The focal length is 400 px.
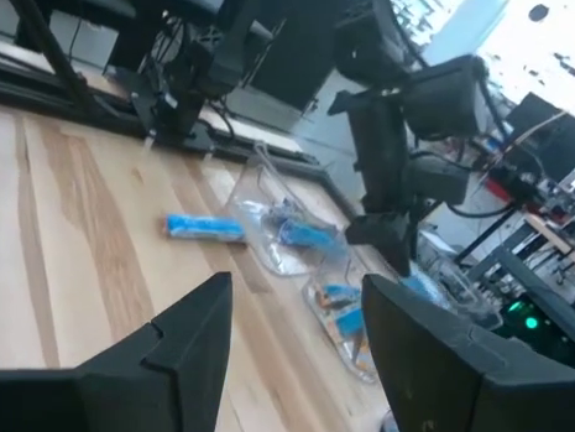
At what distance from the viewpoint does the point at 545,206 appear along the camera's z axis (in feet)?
10.651

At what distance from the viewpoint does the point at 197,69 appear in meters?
0.560

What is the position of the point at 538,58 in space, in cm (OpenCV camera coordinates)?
(254.4, -159.8, 423.8)

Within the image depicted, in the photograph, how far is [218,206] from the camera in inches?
22.77

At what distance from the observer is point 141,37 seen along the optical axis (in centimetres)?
90.0

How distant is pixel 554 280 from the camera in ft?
11.024

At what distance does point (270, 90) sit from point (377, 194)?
13.480 ft

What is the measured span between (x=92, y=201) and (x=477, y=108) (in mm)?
407

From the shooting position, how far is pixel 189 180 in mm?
586

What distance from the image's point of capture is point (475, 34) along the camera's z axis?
4.340m

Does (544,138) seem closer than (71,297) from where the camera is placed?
No

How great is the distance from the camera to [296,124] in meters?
4.625

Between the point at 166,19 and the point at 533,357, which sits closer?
the point at 533,357

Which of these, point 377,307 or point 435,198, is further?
point 435,198

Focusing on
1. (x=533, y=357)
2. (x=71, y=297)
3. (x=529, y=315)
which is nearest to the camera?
(x=533, y=357)

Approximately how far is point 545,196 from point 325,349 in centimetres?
338.8

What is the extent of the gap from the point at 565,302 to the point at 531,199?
797 millimetres

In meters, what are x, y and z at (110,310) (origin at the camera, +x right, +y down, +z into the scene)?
(-0.156, 0.083, 0.343)

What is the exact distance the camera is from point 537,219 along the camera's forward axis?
9.937ft

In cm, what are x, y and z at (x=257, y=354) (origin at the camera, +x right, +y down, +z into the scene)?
(-3.1, 14.2, 40.9)

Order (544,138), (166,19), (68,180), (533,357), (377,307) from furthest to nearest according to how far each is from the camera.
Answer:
(544,138) → (166,19) → (68,180) → (377,307) → (533,357)

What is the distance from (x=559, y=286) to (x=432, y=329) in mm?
3957

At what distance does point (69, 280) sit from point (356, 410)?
31.8 centimetres
